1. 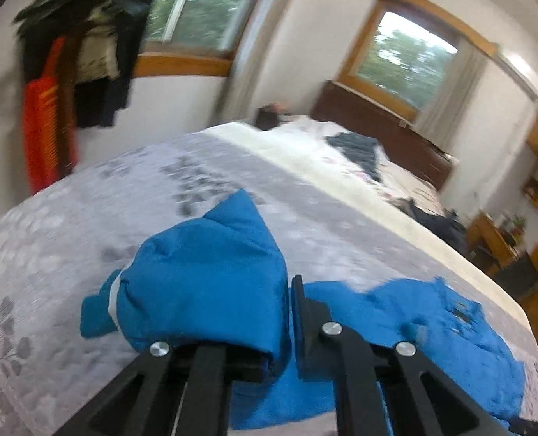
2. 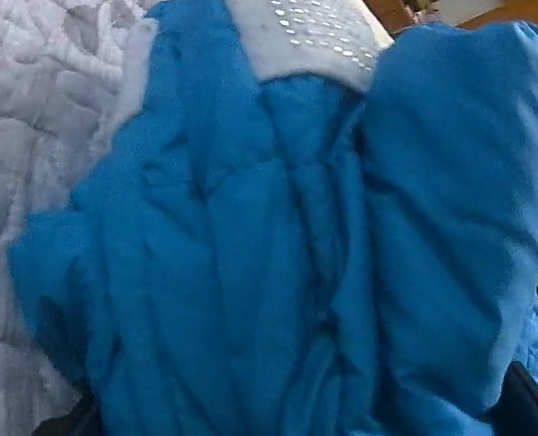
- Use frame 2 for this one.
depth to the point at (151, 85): 10.1 centimetres
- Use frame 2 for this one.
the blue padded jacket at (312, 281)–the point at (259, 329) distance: 1.2 centimetres
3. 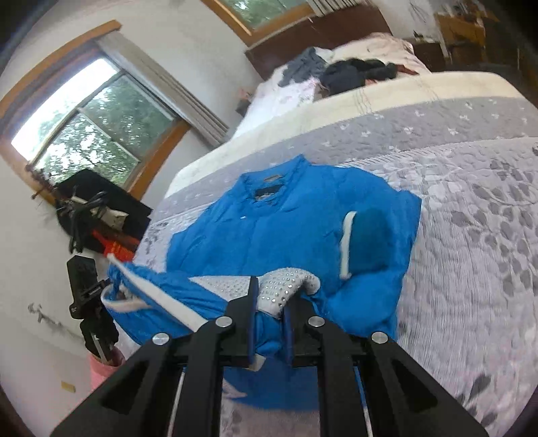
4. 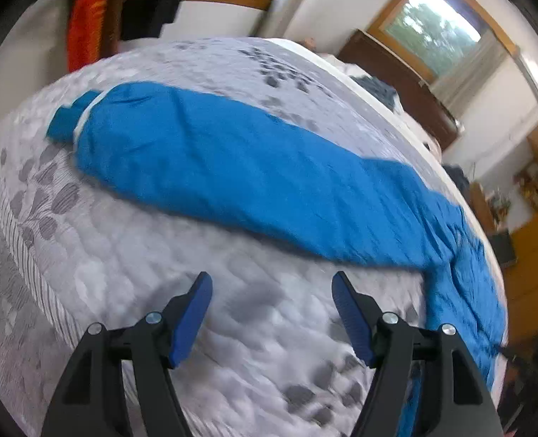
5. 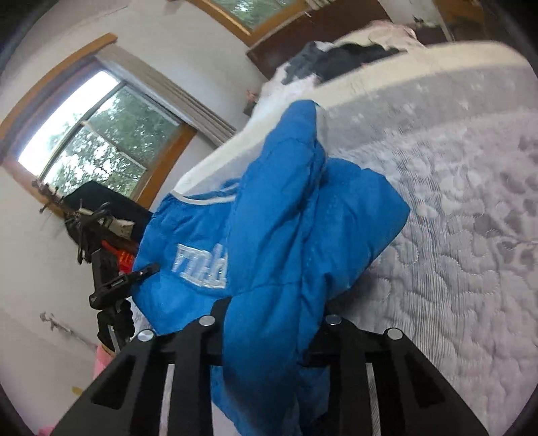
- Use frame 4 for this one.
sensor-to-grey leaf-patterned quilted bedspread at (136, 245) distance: 11.5 centimetres
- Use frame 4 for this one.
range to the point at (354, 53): 188.2 centimetres
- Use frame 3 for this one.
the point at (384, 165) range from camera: 28.2 centimetres
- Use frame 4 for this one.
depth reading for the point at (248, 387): 10.1 centimetres
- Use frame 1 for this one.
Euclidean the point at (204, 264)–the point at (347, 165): 190.9 centimetres
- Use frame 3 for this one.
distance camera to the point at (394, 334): 16.0 centimetres
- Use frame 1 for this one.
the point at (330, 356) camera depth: 6.5 centimetres
